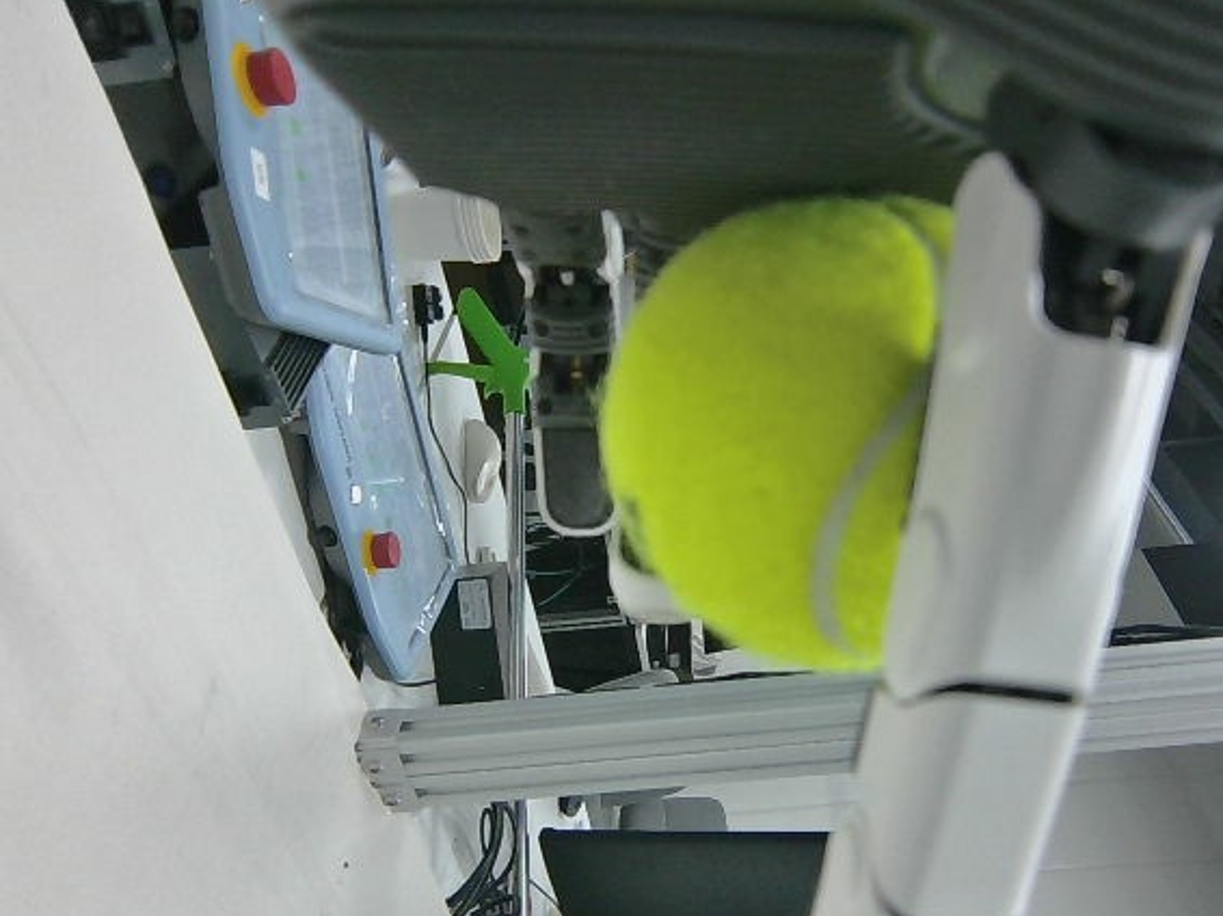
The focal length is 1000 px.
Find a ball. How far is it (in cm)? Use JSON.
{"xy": [781, 426], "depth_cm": 9.9}
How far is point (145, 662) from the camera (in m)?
0.412
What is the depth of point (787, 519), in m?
0.102
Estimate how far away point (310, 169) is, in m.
0.597
